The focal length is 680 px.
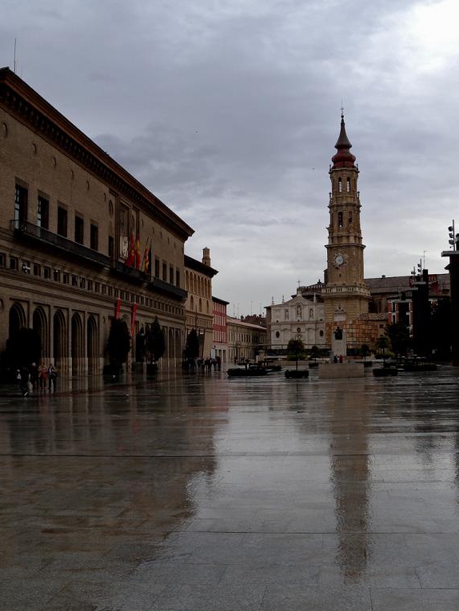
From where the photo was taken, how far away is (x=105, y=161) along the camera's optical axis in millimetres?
60100

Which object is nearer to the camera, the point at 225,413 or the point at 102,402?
the point at 225,413

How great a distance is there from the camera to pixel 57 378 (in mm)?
42221

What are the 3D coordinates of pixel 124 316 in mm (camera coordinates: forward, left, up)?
(66555, 10369, -1113)

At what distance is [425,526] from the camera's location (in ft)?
20.2

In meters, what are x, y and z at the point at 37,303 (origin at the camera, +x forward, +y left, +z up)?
(46.07, 13.11, 0.16)

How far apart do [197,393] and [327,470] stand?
2371 cm

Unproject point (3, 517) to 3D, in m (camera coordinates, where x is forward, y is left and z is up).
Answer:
(7.34, 2.49, -2.34)

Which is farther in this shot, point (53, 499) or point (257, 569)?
point (53, 499)

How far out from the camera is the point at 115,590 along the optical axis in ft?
16.5

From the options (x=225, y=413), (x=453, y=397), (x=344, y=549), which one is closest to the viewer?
(x=344, y=549)

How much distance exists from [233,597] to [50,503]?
4.09 meters

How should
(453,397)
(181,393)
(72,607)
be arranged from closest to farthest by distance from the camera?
(72,607) < (453,397) < (181,393)

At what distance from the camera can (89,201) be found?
57823 mm

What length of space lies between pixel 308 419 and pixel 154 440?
5.20 meters

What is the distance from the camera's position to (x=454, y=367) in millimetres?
62252

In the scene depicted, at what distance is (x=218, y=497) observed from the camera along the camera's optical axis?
8121 mm

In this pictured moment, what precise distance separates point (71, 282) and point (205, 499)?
154 ft

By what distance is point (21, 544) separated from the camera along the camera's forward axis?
6.33 meters

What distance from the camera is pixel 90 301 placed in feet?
186

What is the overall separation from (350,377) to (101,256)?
24.0 metres

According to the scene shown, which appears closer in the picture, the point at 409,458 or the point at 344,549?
the point at 344,549

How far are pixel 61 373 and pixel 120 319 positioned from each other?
15359 millimetres
